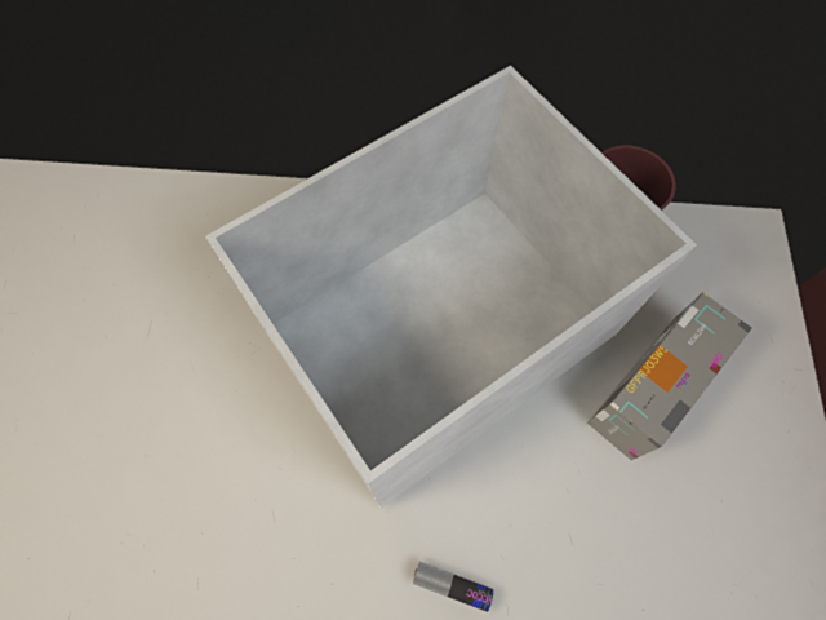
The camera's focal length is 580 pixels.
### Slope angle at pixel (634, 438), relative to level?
90 degrees

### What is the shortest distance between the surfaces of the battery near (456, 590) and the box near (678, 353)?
0.168 metres

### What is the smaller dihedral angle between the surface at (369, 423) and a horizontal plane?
0 degrees

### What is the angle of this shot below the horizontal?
66 degrees

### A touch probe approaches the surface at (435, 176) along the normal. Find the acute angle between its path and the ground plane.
0 degrees

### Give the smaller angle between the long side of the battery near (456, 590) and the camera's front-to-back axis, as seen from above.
72 degrees

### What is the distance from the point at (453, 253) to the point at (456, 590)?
0.319 metres

